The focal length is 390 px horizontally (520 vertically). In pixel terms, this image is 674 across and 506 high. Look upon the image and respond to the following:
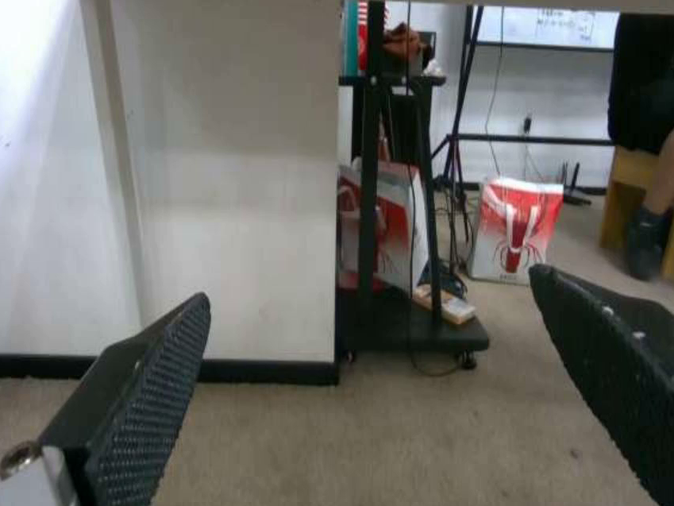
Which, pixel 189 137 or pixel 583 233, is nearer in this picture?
pixel 189 137

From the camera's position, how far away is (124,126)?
776mm

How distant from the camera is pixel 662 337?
0.079 meters

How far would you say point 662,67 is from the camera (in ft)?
5.249

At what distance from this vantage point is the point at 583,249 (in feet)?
6.253

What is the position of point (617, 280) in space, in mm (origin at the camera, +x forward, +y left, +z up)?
(1571, -1157, -86)

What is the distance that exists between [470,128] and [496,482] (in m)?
2.413

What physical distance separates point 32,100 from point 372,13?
72.8 centimetres

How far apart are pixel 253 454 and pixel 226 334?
236 mm

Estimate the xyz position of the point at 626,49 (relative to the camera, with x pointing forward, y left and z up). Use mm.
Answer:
(1694, -1285, 676)

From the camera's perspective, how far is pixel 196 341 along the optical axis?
101 mm

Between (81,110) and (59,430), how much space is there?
900 mm

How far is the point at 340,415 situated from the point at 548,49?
2.670 m

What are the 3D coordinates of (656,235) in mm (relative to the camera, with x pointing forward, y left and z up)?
(1624, -1366, 56)

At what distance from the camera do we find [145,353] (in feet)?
0.270

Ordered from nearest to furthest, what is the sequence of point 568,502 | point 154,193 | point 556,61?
1. point 568,502
2. point 154,193
3. point 556,61

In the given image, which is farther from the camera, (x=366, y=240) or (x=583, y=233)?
(x=583, y=233)

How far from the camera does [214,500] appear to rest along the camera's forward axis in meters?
0.690

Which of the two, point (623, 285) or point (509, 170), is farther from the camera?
point (509, 170)

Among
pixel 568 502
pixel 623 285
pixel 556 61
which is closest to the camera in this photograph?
pixel 568 502

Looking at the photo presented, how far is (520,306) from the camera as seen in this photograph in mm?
1348

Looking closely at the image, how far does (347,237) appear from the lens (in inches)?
43.35

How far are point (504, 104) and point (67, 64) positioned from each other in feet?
8.963
